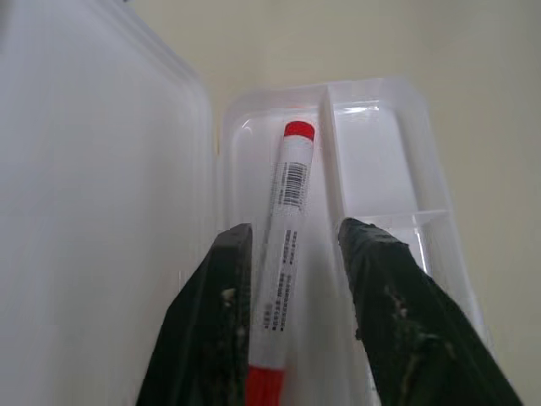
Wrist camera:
dist the surface at (396,200) to the red marker @ (286,211)?
=> About 1.9 inches.
The red marker @ (286,211) — depth?
=> About 5.6 inches.
Given 3 inches, is the surface at (449,215) nearer the camera than that? Return a boolean.
=> False
Please tell me the depth of the surface at (292,233) as seen from the camera.
=> About 5.4 inches.
